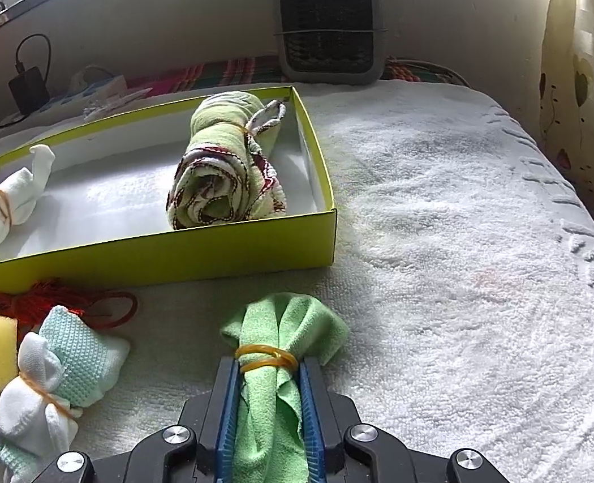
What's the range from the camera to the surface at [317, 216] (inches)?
Its depth is about 5.4 inches.
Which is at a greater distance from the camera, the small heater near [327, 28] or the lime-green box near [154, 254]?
The small heater sits farther back.
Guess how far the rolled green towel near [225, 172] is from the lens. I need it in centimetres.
14.5 centimetres from the camera.
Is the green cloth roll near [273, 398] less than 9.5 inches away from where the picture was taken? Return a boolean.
True
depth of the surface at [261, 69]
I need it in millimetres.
It's about 425 millimetres away.
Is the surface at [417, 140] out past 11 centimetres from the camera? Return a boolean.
True
